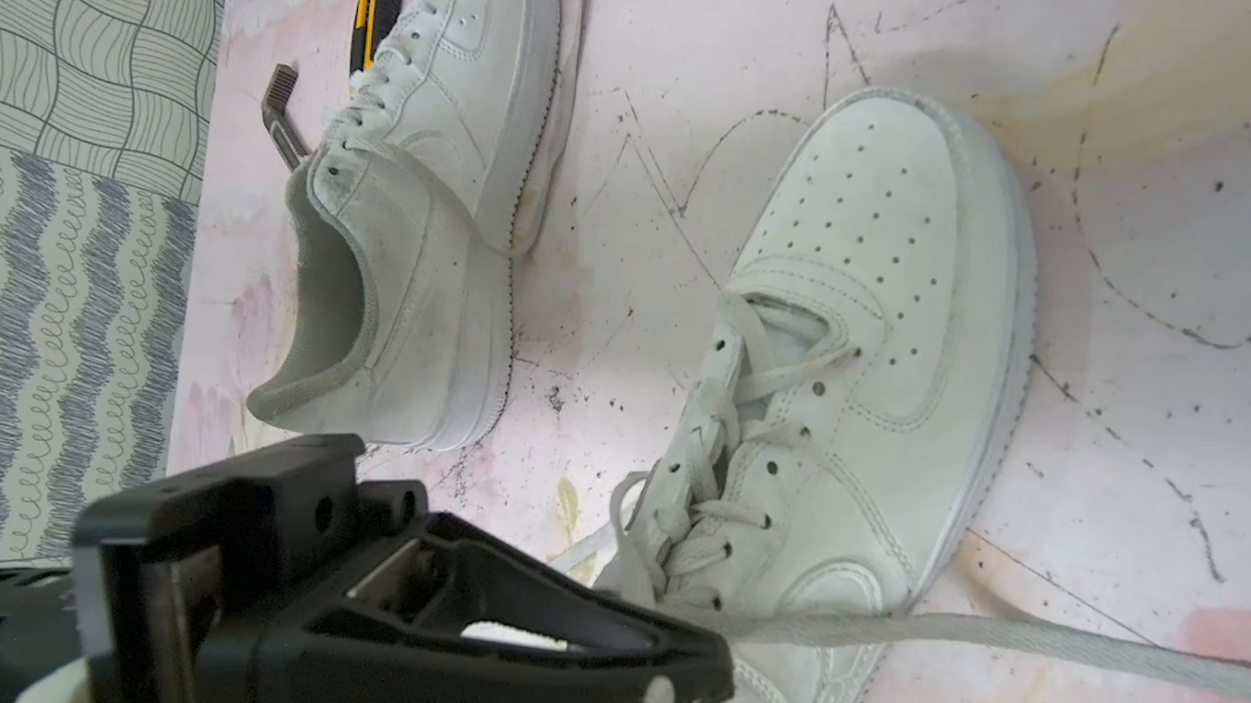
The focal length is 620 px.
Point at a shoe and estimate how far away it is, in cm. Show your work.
Location: (406, 190)
Endpoints: (313, 153), (521, 192)
Apparent span = √((521 - 313)² + (192 - 153)²) = 212 px
Real span ≈ 10.5 cm
Depth = focal length · real span / apparent span = 620 · 10.5 / 212 = 30.7 cm
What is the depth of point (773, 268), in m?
0.191
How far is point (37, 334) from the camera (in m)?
0.579
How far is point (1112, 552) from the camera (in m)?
0.193
